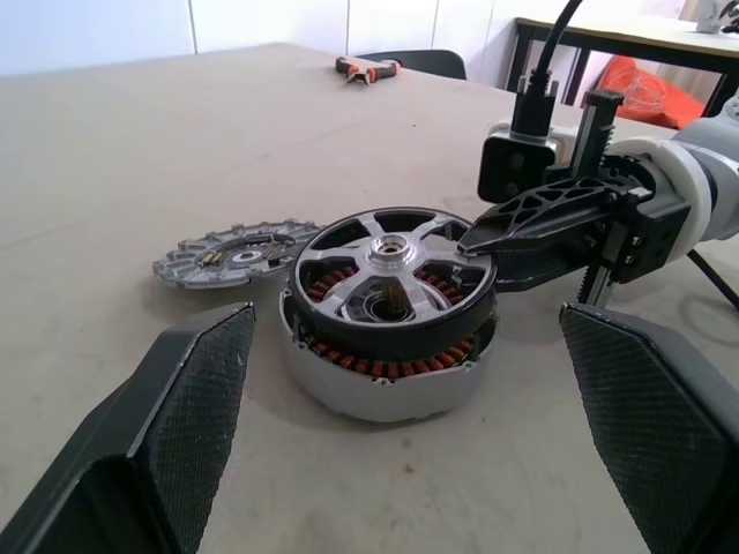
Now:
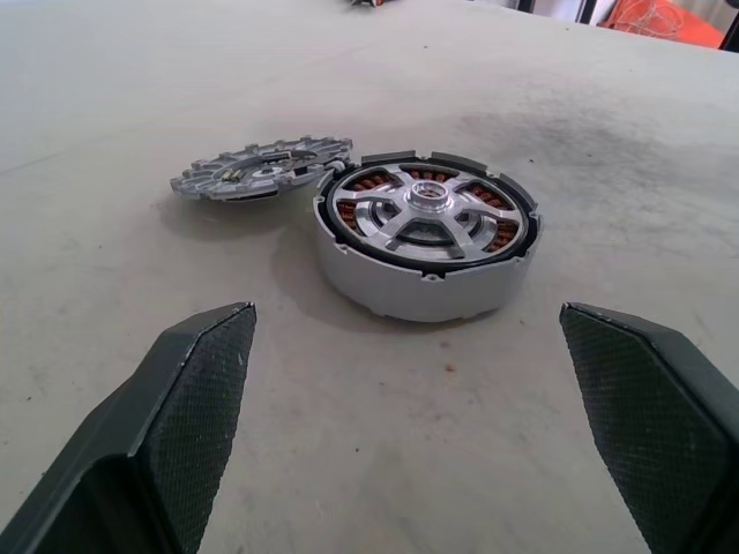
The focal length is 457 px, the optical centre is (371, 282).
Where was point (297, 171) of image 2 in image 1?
[270, 262]
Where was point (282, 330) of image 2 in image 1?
[249, 425]
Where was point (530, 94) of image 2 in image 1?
hidden
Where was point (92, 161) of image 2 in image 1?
[84, 240]
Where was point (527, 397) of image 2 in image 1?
[483, 502]
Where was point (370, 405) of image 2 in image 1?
[327, 508]
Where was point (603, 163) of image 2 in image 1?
hidden
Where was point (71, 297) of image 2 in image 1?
[47, 385]
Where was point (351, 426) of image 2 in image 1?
[307, 531]
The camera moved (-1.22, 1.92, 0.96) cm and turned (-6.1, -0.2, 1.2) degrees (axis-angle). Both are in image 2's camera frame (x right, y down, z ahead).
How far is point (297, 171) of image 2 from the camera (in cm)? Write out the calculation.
Match in image 1: (270, 262)
Lens distortion: small
Corrected for the turn = (270, 262) rotated by (6.1, 0.2, -1.2) degrees = (270, 215)
Disparity in y = 215 - 171 = 44 px
Pixels from centre = 215 - 282 = -67 px
Depth = (focal length * move down - pixels from centre * move ahead) / disparity = (457 * 1.92 - (-67) * 0.96) / 44 = (877.44 - (-64.32)) / 44 = 941.76 / 44 = 21.4 cm
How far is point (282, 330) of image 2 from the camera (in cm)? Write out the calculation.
Match in image 1: (249, 425)
Lens distortion: small
Corrected for the turn = (249, 425) rotated by (6.1, 0.2, -1.2) degrees = (256, 375)
Disparity in y = 375 - 330 = 45 px
Pixels from centre = 375 - 282 = 93 px
Depth = (focal length * move down - pixels from centre * move ahead) / disparity = (457 * 1.92 - 93 * 0.96) / 45 = (877.44 - 89.28) / 45 = 788.16 / 45 = 17.5 cm
